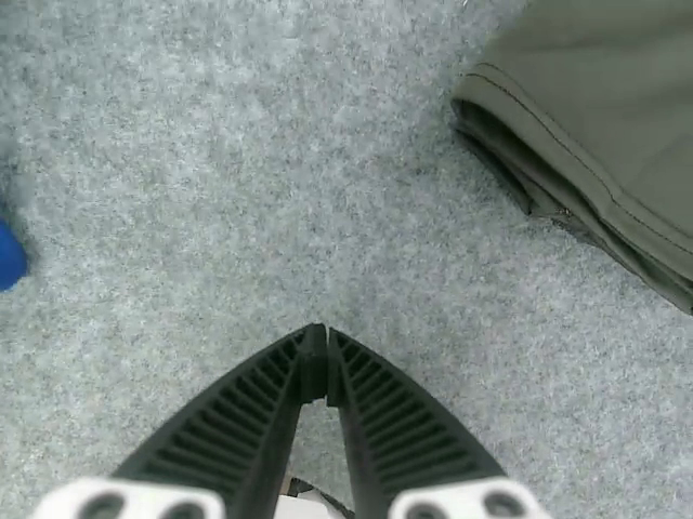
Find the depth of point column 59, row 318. Around 224 mm.
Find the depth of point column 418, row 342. Around 236 mm.
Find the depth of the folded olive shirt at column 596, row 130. Around 211 mm.
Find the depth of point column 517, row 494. Around 75 mm.
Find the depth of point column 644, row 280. Around 230 mm.
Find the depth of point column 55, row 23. Around 216 mm.
